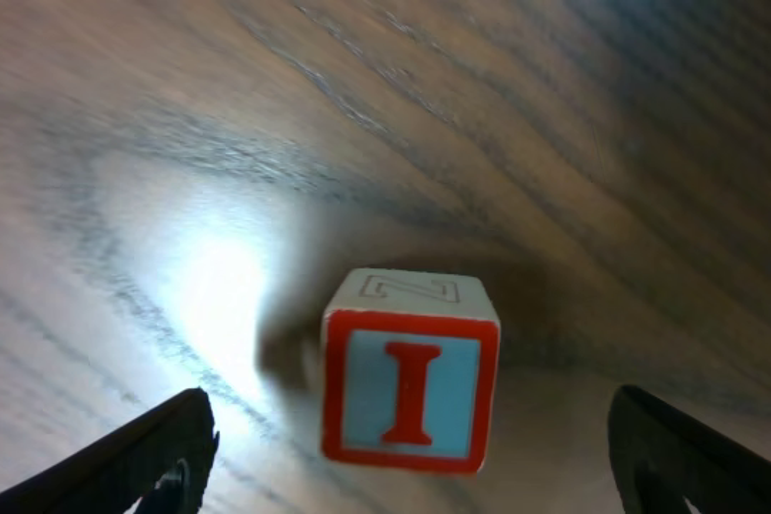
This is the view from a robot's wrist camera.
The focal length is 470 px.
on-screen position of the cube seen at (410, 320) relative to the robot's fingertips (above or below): above
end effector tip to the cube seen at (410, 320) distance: 0.028 metres
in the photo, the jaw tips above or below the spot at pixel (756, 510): above
